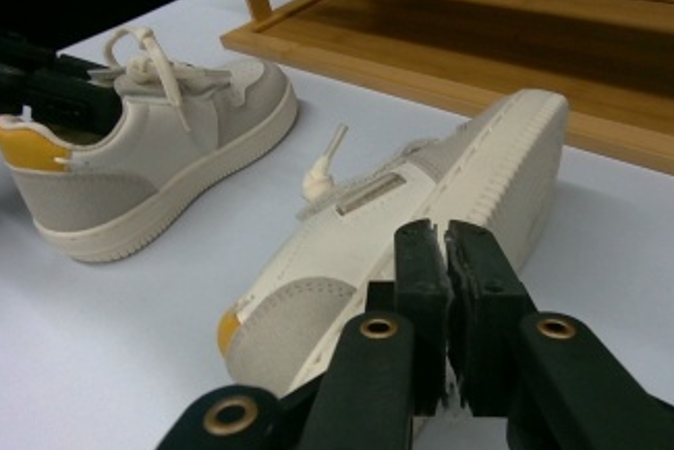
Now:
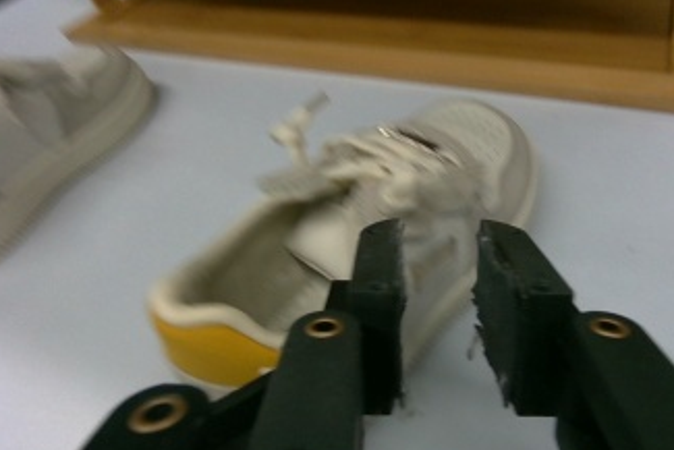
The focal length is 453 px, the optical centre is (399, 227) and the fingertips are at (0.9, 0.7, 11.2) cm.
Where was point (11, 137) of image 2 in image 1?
[175, 138]
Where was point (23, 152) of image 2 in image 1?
[182, 154]
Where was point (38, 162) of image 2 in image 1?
[192, 165]
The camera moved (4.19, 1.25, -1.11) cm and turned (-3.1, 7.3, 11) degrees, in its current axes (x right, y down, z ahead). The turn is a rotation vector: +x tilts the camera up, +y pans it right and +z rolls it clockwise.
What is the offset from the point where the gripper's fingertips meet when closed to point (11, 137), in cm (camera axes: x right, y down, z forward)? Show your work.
Match in image 1: (175, 138)
Lens distortion: small
With the camera's turn undone = (175, 138) rotated by (3.1, -7.3, -11) degrees = (78, 159)
Disparity in x = 78 - 11 = 67 px
Pixels from centre = 78 - 399 = -321 px
Depth = (focal length × move right - pixels from centre × move ahead) / disparity = (453 × 4.19 - (-321) × (-1.11)) / 67 = (1898.07 - 356.31) / 67 = 1541.76 / 67 = 23.0 cm
Right of the camera ≈ -20.0 cm
Down from the camera ≈ -4.6 cm
Offset = (right, down, depth) - fingertips = (-20.0, -4.6, 23.0) - (0.9, 0.7, 11.2) = (-20.9, -5.3, 11.8) cm
Is that point where the fingertips would close? no
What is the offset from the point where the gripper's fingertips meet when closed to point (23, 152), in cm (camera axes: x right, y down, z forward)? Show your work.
Match in image 1: (182, 154)
Lens distortion: small
With the camera's turn undone = (182, 154) rotated by (3.1, -7.3, -11) degrees = (90, 175)
Disparity in x = 90 - 23 = 67 px
Pixels from centre = 90 - 399 = -309 px
Depth = (focal length × move right - pixels from centre × move ahead) / disparity = (453 × 4.19 - (-309) × (-1.11)) / 67 = (1898.07 - 342.99) / 67 = 1555.08 / 67 = 23.2 cm
Right of the camera ≈ -19.5 cm
Down from the camera ≈ -3.9 cm
Offset = (right, down, depth) - fingertips = (-19.5, -3.9, 23.2) - (0.9, 0.7, 11.2) = (-20.4, -4.6, 12.0) cm
Is that point where the fingertips would close? no
